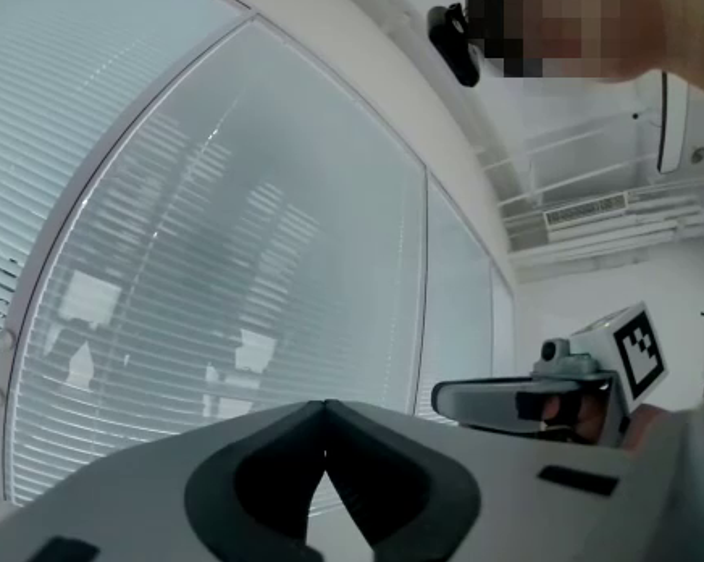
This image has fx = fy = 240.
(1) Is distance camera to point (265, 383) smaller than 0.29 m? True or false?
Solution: False.
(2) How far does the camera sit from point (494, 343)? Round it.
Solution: ~1.82 m.
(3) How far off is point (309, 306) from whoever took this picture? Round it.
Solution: ~0.62 m.
